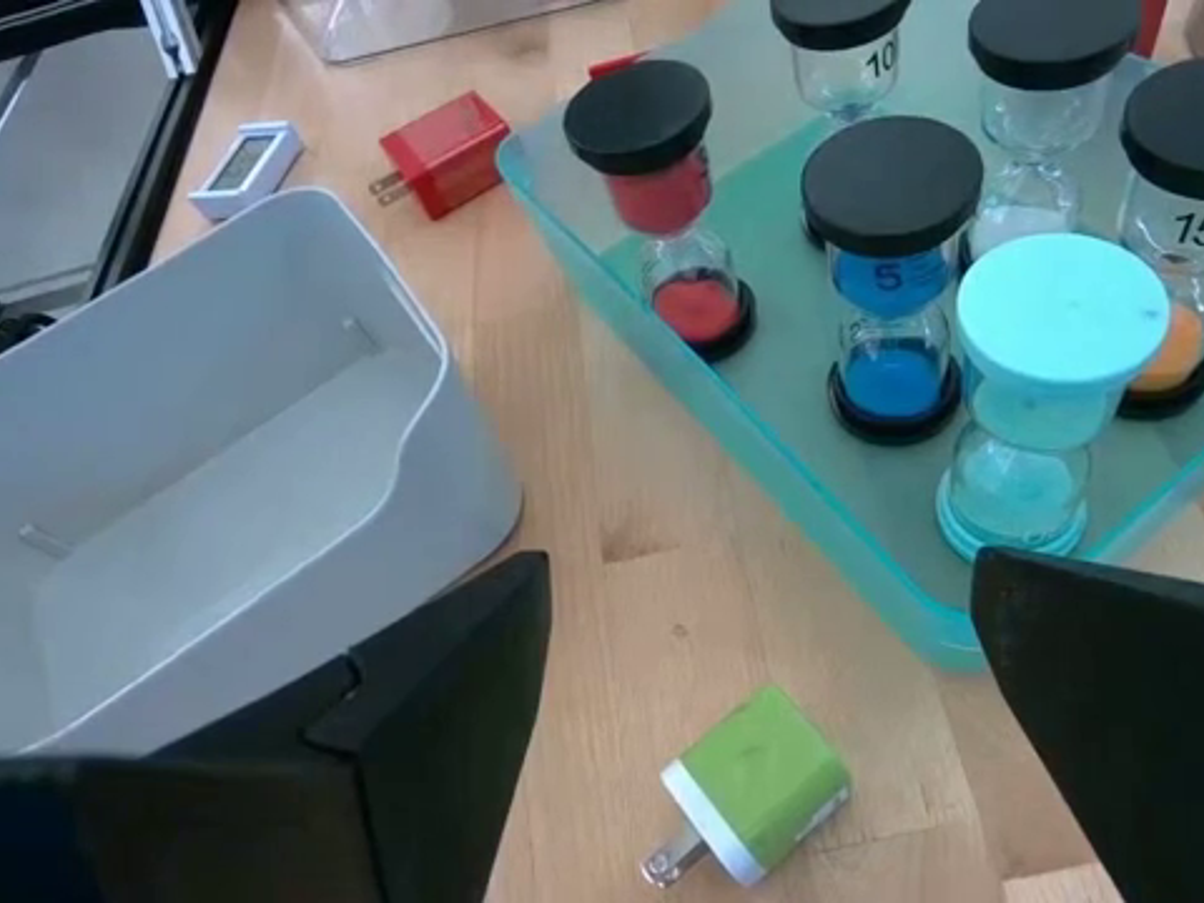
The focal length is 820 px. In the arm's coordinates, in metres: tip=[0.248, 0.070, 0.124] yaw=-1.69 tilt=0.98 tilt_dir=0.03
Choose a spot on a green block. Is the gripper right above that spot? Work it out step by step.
Green block: pixel (751, 771)
Where the gripper would land: (840, 777)
Offset right in the image ~ -0.021 m
Offset up in the image ~ 0.002 m
Image right, in the arm's axes = (cos(yaw), sin(yaw)) = (cos(-1.69), sin(-1.69)) = (-0.119, -0.993)
Image up, in the arm's axes = (-sin(yaw), cos(yaw)) = (0.993, -0.119)
Move = offset right * image right + offset up * image up = -0.021 * (-0.119, -0.993) + 0.002 * (0.993, -0.119) = (0.004, 0.021) m
Target = tip + move = (0.248, 0.070) + (0.004, 0.021) = (0.252, 0.091) m
Distance to move = sqrt(0.004**2 + 0.021**2) = 0.021 m
Lined up (within 0.02 m)? 0.021 >= 0.02, so no
